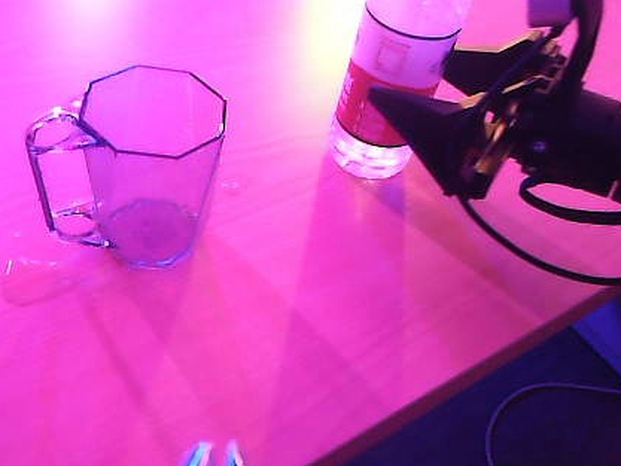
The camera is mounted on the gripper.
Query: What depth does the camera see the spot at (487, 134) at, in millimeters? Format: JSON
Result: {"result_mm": 406}
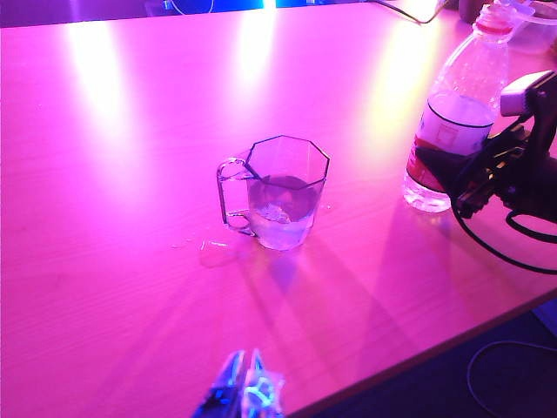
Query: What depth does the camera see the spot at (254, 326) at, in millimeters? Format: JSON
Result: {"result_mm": 367}
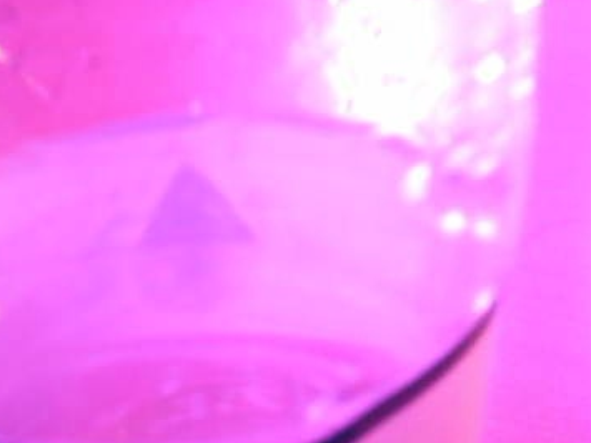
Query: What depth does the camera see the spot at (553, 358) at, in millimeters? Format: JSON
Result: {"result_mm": 252}
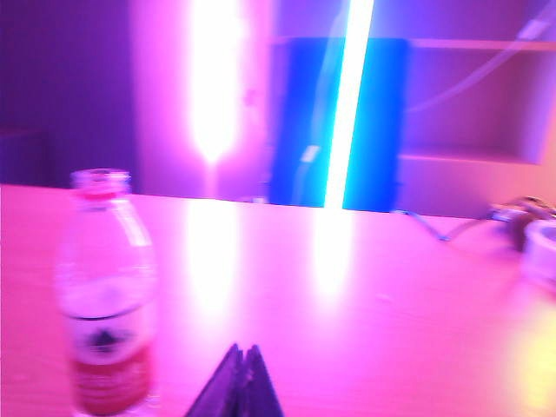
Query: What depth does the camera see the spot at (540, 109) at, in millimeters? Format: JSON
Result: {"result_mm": 1446}
